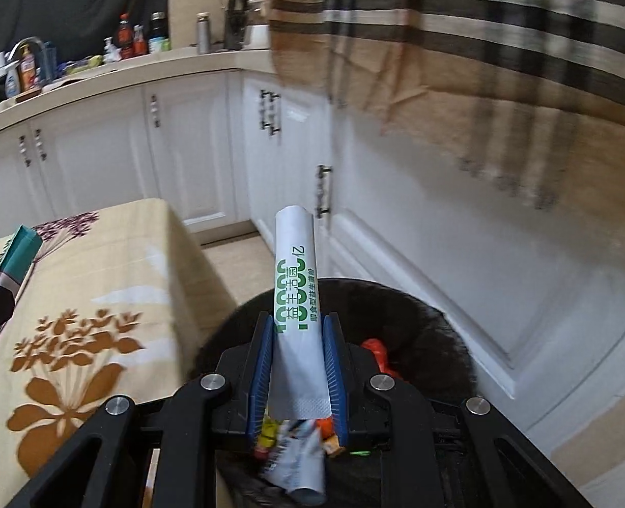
the spot at pixel (x=551, y=178) distance from viewpoint (cm) = 19.7
proximity winner the black bin at (x=441, y=340) vs the white sachet at (x=296, y=284) = white sachet
the spot at pixel (x=70, y=277) depth (cm) = 25.0
3D distance between the white sachet at (x=296, y=284) and the spot at pixel (x=360, y=409) (cm) = 6.4
